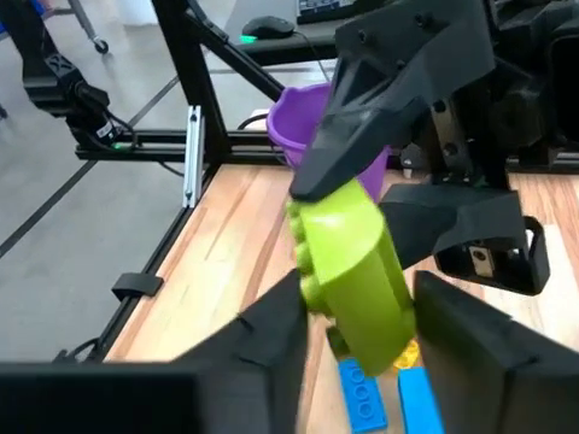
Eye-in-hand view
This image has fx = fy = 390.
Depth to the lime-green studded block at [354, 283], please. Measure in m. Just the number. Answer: 0.086
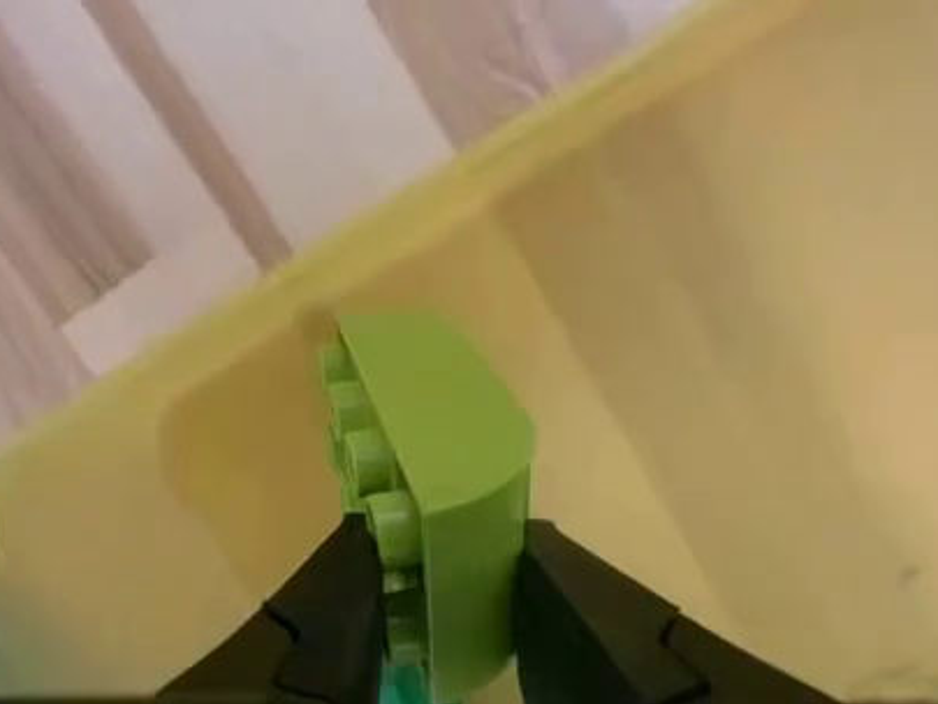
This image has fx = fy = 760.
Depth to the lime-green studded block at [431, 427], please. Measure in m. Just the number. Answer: 0.098
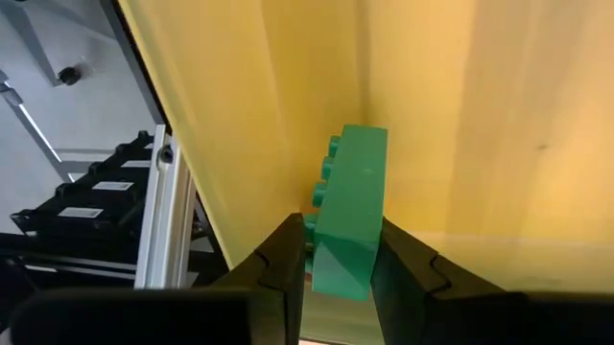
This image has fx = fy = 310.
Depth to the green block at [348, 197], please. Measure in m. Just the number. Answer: 0.099
